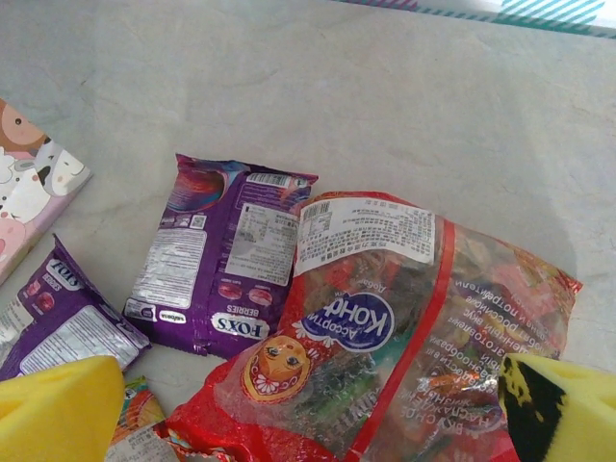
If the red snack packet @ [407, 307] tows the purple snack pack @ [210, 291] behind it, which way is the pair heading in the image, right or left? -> right
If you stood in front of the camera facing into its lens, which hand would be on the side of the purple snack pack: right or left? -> right
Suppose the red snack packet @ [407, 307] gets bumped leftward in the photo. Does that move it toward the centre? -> yes
